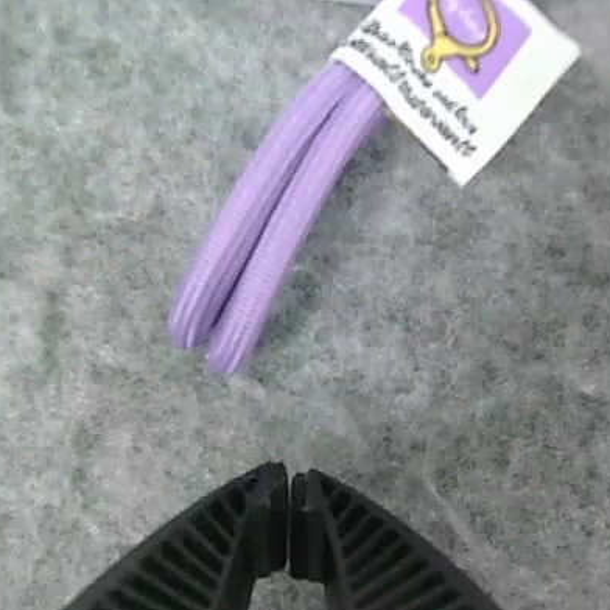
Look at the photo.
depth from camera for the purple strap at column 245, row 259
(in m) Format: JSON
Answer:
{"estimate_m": 0.139}
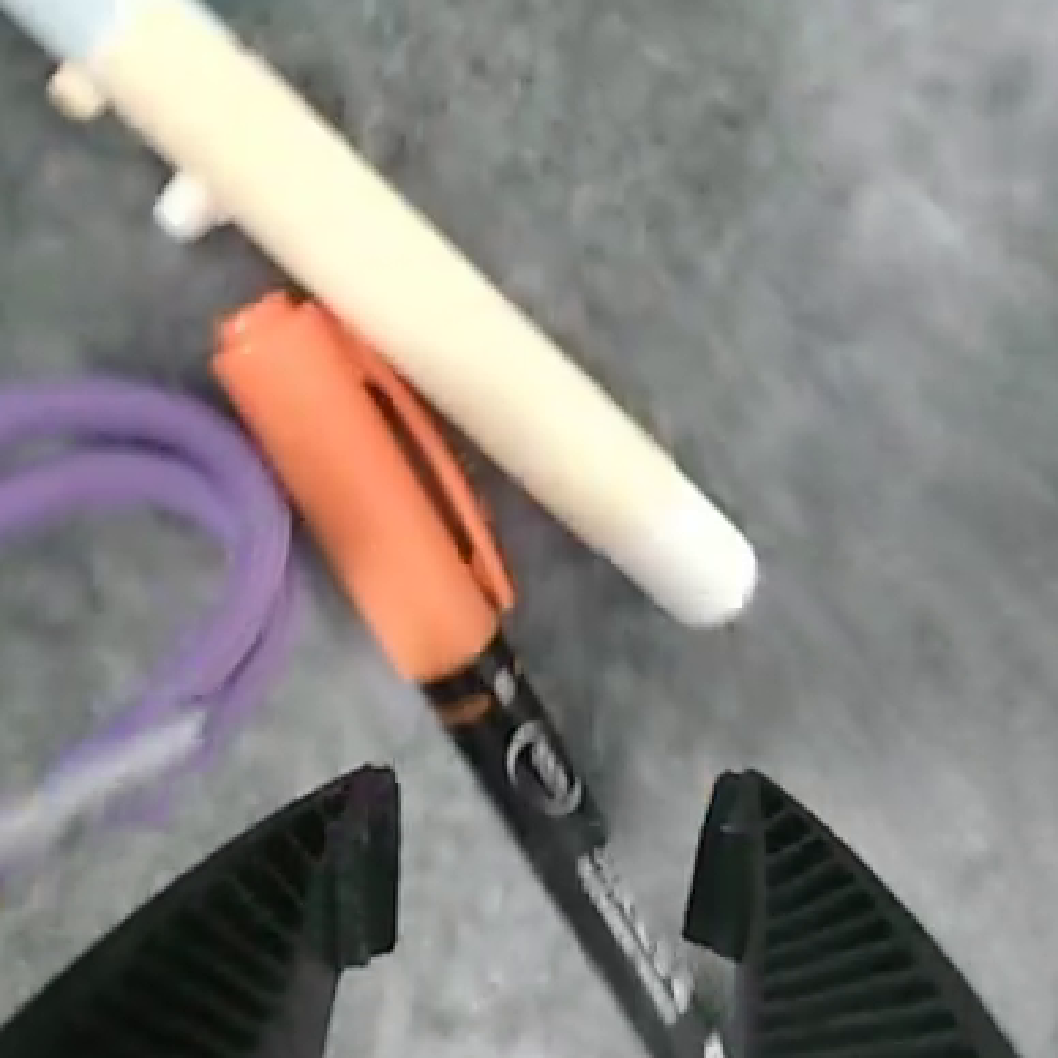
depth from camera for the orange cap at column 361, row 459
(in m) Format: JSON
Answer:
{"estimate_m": 0.126}
